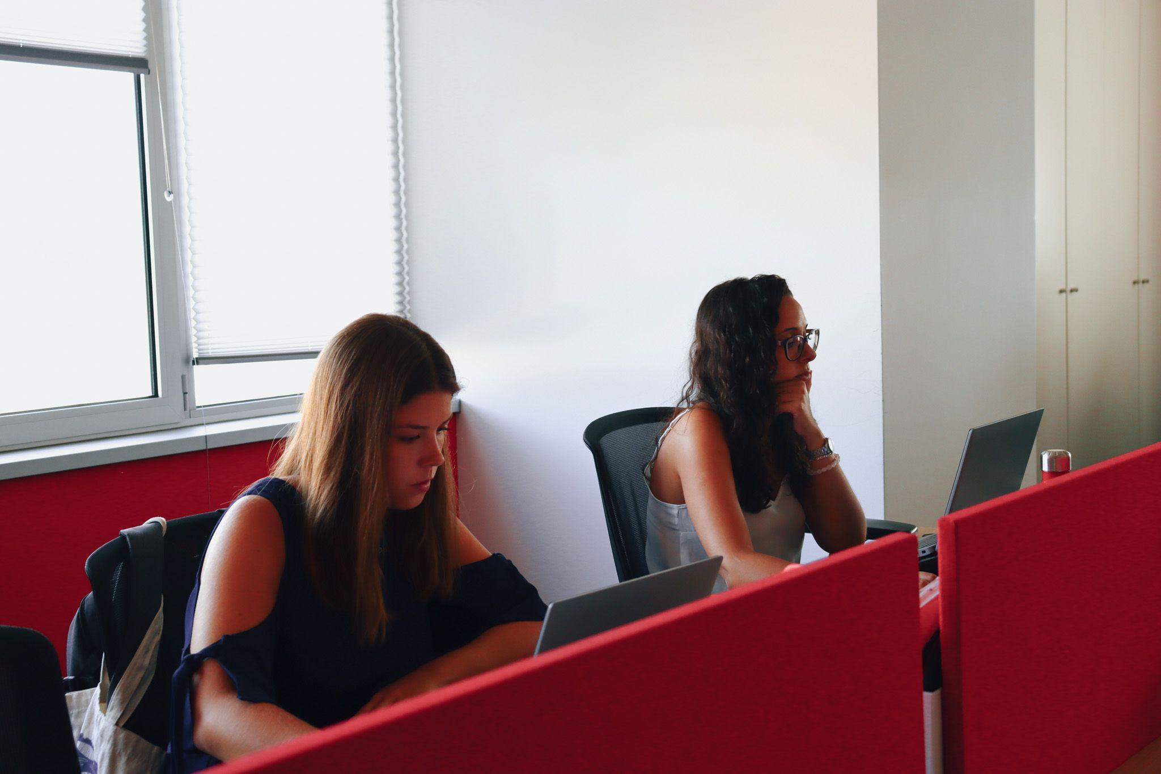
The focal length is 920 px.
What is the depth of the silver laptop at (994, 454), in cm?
178.9
